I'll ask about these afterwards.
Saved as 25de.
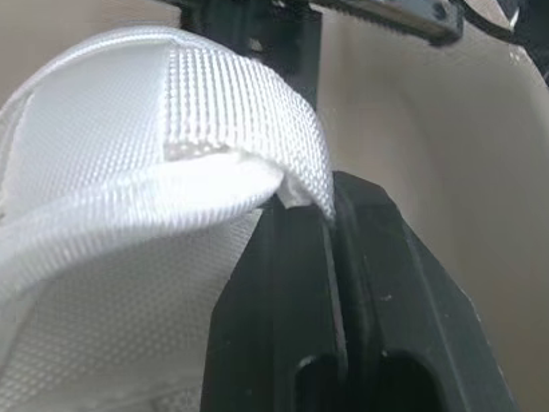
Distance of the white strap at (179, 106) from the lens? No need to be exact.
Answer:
Approximately 71 millimeters
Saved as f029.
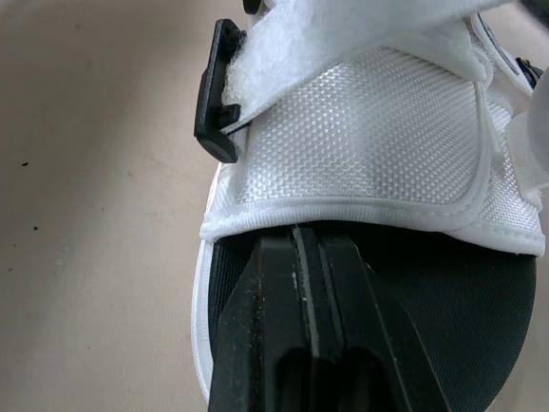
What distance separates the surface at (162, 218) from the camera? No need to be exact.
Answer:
Approximately 140 millimeters
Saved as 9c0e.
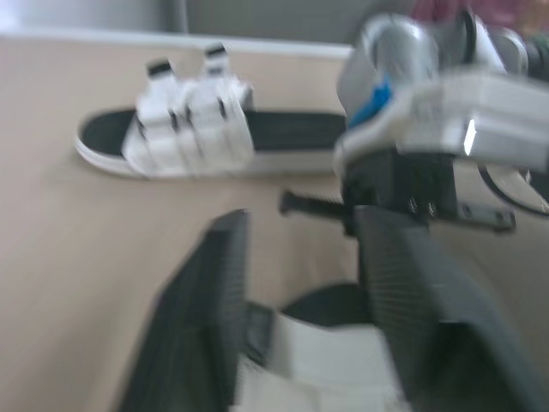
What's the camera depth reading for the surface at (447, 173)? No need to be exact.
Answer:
Approximately 167 millimeters
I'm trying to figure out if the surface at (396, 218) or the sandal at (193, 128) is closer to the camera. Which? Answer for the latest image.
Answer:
The surface at (396, 218)
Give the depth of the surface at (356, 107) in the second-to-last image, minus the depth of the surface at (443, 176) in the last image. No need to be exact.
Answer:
-72 millimeters
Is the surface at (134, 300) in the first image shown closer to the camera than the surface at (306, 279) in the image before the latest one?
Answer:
Nope
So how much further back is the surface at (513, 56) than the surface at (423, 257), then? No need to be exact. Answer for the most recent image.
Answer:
Approximately 164 millimeters
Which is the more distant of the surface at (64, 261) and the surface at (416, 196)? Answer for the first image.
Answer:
The surface at (416, 196)
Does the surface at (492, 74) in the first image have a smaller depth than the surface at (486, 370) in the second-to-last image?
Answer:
Nope
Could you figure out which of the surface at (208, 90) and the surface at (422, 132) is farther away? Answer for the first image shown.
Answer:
The surface at (422, 132)
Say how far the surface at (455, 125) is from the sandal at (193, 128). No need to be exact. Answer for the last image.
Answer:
Approximately 203 millimeters
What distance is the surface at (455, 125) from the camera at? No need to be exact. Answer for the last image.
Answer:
Approximately 125 millimeters
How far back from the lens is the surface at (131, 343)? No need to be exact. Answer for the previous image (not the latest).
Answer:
Approximately 116 millimeters
